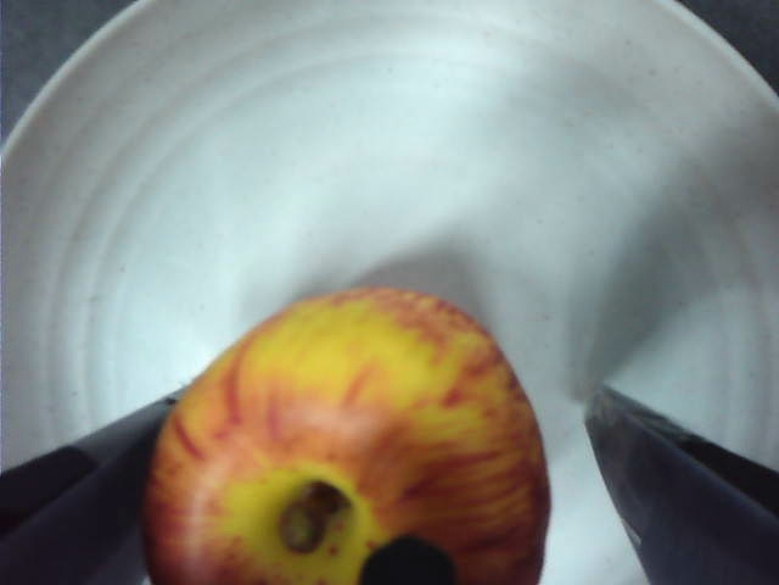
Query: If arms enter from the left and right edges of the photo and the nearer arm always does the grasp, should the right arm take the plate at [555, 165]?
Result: Yes
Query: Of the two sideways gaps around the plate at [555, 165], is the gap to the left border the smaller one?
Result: No
